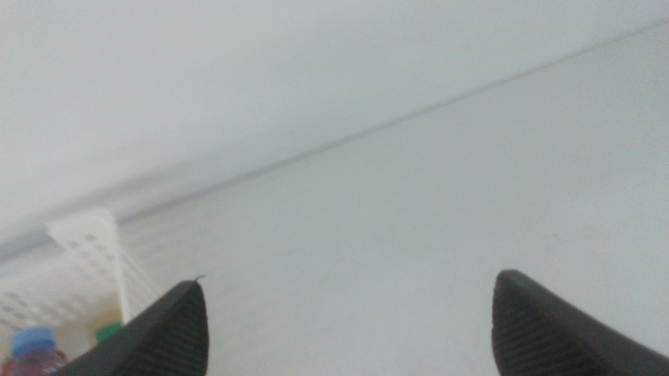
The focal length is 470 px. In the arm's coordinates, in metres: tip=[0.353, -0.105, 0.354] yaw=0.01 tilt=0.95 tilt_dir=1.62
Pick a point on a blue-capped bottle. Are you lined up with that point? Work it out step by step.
Blue-capped bottle: pixel (33, 350)
Spot straight below the gripper: below the image
Error right in the image ≈ -0.270 m
Error up in the image ≈ 0.069 m
Image right, in the arm's axes = (cos(yaw), sin(yaw)) = (cos(0.01), sin(0.01)) = (1.000, 0.010)
Image up, in the arm's axes = (-sin(yaw), cos(yaw)) = (-0.010, 1.000)
Move = error right × image right + error up × image up = -0.270 × (1.000, 0.010) + 0.069 × (-0.010, 1.000) = (-0.271, 0.066) m
Goal = tip + move = (0.353, -0.105) + (-0.271, 0.066) = (0.082, -0.039) m
Distance to move = √((-0.271)² + 0.066²) = 0.279 m
Lined up (within 0.02 m)? 0.279 ≥ 0.02, so no
